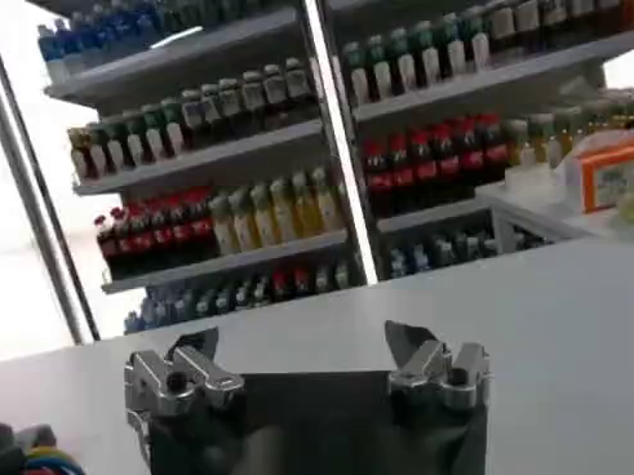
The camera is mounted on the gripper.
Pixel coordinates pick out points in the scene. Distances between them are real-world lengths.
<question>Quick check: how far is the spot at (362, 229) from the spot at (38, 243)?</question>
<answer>1.77 meters</answer>
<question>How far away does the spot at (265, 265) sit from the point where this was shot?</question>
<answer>1.62 meters</answer>
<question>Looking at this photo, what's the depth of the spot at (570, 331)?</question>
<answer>0.41 meters</answer>
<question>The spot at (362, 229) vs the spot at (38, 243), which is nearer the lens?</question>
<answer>The spot at (362, 229)</answer>
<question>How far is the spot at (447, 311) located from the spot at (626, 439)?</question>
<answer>0.24 meters</answer>
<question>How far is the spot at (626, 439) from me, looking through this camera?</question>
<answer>0.28 meters</answer>
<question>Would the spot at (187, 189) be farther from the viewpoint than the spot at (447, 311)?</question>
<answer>Yep</answer>
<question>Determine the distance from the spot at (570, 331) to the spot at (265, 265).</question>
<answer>1.29 meters</answer>
